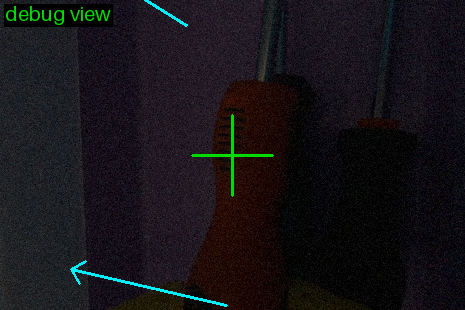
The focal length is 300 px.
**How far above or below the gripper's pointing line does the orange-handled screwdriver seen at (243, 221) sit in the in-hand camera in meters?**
0.031 m up.

